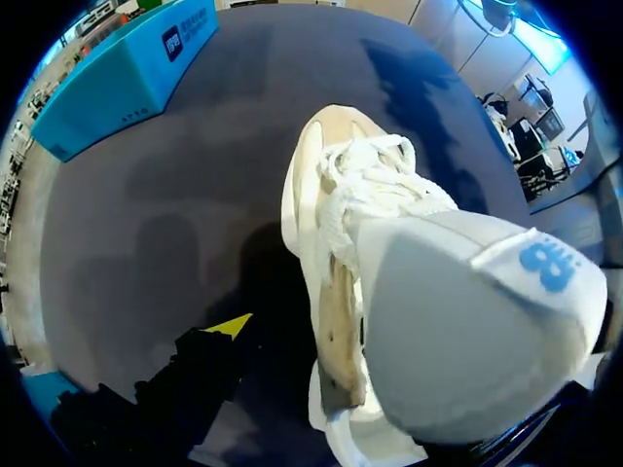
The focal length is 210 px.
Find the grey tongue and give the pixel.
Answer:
[468, 330]

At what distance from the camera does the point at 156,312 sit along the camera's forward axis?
0.142m

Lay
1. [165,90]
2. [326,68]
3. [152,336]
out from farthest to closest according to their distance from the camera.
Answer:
[326,68] → [165,90] → [152,336]

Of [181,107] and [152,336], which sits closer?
[152,336]

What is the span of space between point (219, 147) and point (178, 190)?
2.37 inches

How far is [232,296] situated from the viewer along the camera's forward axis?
156mm

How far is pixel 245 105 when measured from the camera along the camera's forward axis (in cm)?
19.8

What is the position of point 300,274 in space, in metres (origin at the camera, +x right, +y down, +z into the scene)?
(-0.008, 0.030, 0.165)

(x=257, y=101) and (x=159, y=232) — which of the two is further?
(x=257, y=101)

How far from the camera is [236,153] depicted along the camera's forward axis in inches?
7.20

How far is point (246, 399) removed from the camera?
135 millimetres

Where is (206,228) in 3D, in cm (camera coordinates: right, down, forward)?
(-9.0, -0.9, 16.5)

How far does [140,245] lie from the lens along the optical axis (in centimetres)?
15.3

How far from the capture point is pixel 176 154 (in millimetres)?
176

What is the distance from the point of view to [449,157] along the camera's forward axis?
0.709ft

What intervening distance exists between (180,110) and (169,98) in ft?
0.152

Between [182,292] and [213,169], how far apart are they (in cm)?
11.8

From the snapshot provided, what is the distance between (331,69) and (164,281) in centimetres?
34.5
